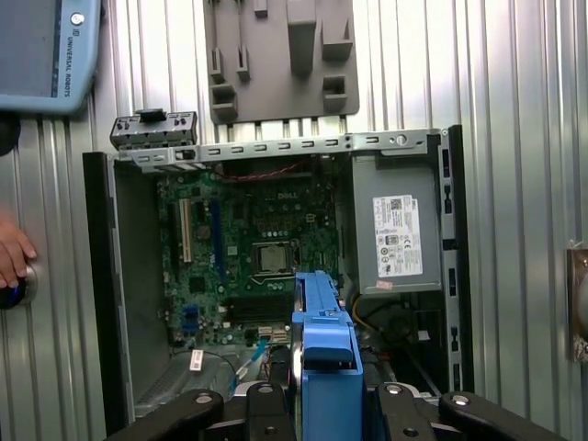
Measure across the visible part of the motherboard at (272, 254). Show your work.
Physical span ≈ 24.4 cm
Edge pixels: (162, 261), (338, 251)
Apparent span = sqrt((338 - 162)^2 + (261 - 251)^2) = 176 px
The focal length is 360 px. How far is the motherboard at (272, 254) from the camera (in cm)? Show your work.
Distance from the camera = focal length * physical span / apparent span = 360 * 24.4 / 176 = 49.9 cm
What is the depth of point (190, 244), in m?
0.491
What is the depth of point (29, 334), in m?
0.530
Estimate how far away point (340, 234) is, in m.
0.496
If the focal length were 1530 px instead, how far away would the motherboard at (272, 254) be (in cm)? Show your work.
Distance from the camera = focal length * physical span / apparent span = 1530 * 24.4 / 176 = 212.1 cm
